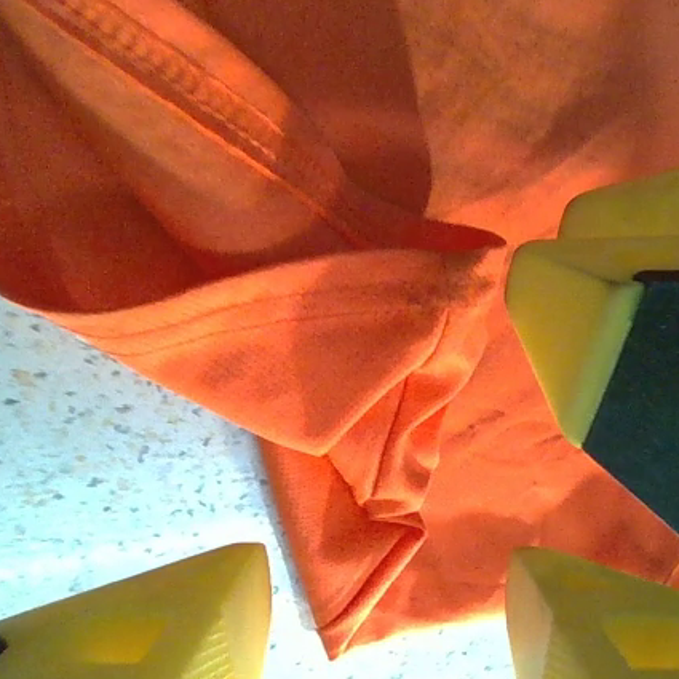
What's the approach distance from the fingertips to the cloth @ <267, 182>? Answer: 7.5 cm
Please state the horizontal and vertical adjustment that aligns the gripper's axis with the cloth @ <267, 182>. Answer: left by 2.8 cm, up by 4.3 cm
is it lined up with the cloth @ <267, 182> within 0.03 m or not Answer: nope
